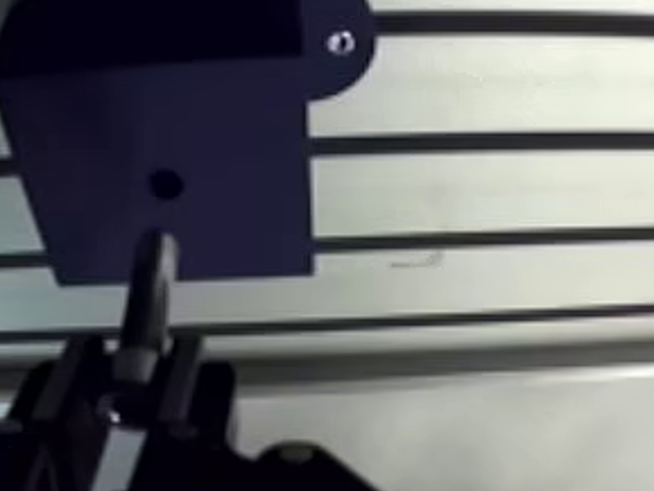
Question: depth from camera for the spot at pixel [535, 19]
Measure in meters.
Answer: approx. 0.270 meters

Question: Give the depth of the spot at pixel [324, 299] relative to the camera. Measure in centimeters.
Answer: approx. 36.1 centimeters

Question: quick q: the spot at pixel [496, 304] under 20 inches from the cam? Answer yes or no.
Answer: yes

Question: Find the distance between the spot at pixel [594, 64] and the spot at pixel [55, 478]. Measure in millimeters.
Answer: approx. 220 millimeters

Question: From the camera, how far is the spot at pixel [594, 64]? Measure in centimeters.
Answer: approx. 27.8 centimeters

